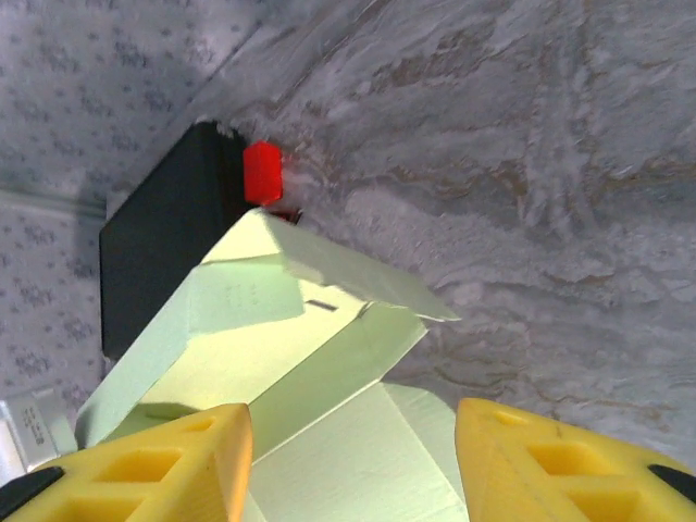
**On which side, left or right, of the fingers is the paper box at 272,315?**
I'm going with left.

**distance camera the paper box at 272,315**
Approximately 6.4 inches.

